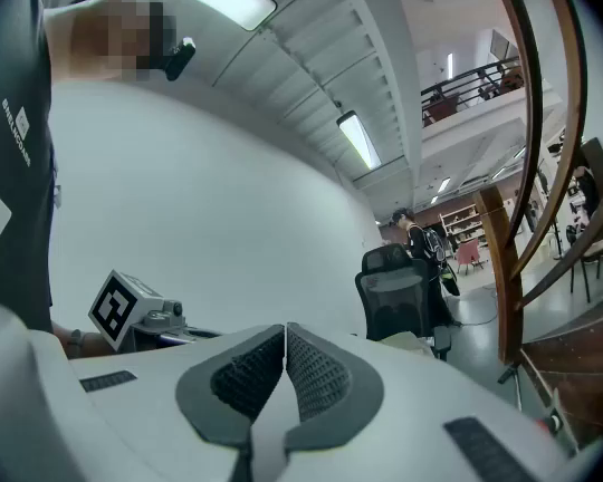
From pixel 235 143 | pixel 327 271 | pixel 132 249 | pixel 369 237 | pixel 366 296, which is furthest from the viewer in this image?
pixel 369 237

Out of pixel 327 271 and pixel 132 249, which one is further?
pixel 327 271

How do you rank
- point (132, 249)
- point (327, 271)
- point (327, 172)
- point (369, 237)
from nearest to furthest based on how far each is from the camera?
point (132, 249) < point (327, 271) < point (327, 172) < point (369, 237)

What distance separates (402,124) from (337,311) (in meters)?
2.385

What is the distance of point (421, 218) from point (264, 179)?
24.257 ft

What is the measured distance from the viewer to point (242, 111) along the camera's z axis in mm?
1152

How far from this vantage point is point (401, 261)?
1.115 meters

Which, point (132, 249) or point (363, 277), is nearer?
point (132, 249)

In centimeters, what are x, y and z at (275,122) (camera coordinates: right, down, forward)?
(-25.4, -124.3, 153.1)

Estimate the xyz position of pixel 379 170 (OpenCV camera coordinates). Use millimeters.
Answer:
(1581, -1422, 3143)

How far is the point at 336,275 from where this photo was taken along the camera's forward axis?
151.8cm

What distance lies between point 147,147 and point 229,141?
0.534 meters

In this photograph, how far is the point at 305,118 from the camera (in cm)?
158.3

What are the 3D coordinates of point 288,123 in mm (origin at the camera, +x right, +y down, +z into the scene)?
(-118, -1265, 1591)

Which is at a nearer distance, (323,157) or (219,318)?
(219,318)

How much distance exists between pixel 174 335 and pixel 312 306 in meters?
1.029

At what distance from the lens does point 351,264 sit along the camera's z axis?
187.0 cm

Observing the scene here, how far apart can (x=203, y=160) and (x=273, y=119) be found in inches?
44.61

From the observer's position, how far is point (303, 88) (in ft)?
4.000

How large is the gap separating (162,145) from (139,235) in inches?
17.87

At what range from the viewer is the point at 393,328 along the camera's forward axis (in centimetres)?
106.1

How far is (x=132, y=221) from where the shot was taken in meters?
0.426

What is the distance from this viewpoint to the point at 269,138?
133.9 centimetres
